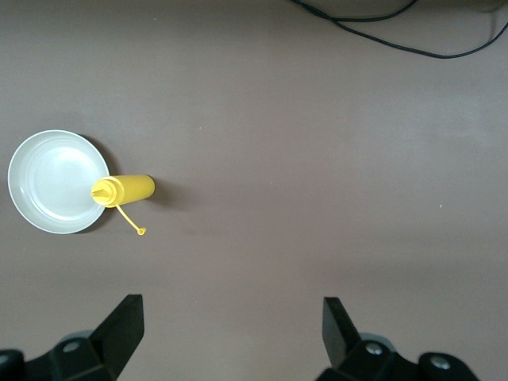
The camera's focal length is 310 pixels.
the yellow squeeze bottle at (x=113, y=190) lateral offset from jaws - left 8 inches
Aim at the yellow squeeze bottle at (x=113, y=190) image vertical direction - up
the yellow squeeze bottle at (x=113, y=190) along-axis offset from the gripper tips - 11 inches
